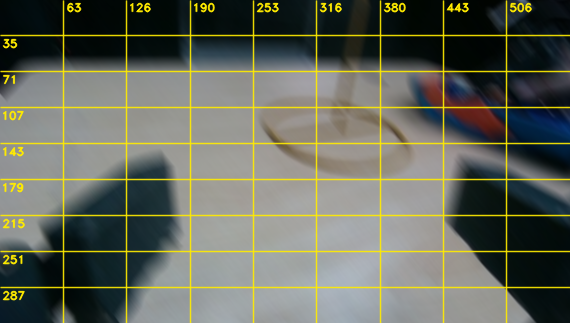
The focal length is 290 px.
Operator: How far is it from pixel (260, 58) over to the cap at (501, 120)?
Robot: About 163.9 centimeters
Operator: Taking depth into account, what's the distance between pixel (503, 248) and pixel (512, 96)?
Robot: About 39.0 centimeters
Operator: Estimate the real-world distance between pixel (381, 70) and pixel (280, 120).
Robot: About 38.6 centimeters
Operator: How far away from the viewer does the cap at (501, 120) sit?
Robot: About 33.2 centimeters
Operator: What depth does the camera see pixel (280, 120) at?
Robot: About 34.4 centimeters
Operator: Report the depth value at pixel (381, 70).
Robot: About 63.0 centimeters
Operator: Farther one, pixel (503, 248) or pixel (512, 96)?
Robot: Pixel (512, 96)
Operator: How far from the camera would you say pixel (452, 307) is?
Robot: About 15.7 centimeters
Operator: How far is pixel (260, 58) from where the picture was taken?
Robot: About 180.7 centimeters
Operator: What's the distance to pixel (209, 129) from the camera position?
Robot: About 30.4 centimeters
